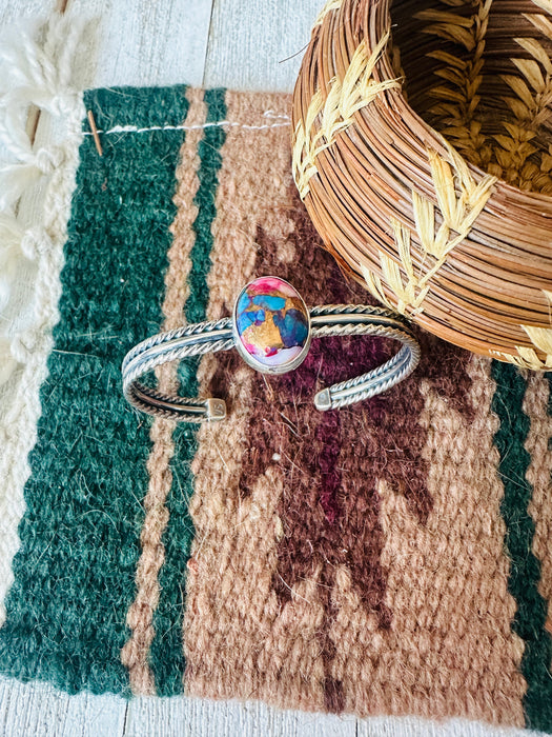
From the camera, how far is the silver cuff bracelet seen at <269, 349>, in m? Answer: 0.198 m
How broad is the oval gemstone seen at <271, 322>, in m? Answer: 0.015 m
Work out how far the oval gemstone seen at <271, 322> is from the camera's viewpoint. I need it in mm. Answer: 198 mm
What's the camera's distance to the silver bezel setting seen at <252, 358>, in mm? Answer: 201 mm
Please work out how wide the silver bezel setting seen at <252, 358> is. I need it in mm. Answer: 16 mm
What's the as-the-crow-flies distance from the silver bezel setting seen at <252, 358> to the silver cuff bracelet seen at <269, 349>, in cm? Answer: 0.4 cm
